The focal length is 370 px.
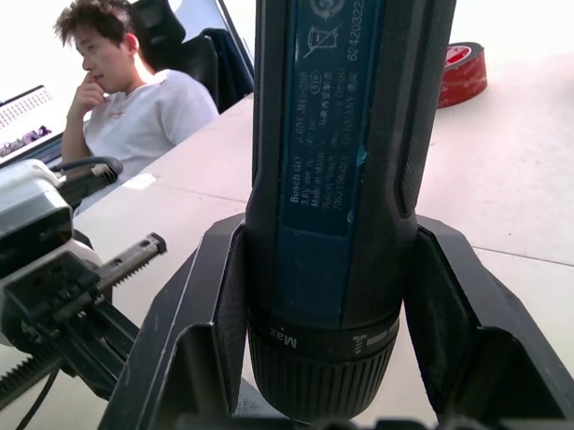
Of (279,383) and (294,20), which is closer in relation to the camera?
(294,20)

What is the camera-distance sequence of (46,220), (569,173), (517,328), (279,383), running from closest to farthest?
(517,328) < (279,383) < (46,220) < (569,173)

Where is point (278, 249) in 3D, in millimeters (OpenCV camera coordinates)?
(-2, 7, 74)

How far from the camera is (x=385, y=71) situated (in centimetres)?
6.0

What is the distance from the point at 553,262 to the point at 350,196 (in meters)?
0.262

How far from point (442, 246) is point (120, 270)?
16.0 cm

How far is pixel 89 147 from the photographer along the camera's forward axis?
0.987 m

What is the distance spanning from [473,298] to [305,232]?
3.1 centimetres

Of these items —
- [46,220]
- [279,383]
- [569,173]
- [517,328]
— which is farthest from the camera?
[569,173]

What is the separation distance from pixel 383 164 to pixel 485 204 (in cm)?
30.4

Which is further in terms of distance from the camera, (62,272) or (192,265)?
(62,272)

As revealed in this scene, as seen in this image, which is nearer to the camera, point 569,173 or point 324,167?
point 324,167

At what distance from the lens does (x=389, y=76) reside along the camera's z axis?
6.0cm

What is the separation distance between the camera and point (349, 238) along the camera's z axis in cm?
6.9

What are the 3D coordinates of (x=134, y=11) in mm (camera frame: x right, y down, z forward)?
(-410, -548, 977)

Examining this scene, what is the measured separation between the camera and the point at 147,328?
59mm

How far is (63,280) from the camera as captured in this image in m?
0.167

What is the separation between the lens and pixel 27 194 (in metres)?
0.145

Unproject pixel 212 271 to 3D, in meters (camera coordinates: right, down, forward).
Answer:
(-0.014, 0.010, 0.067)

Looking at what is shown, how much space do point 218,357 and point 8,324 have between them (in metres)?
0.155

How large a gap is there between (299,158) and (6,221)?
0.131 meters

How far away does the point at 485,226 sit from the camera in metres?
0.303

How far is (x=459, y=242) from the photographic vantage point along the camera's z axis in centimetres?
7.2
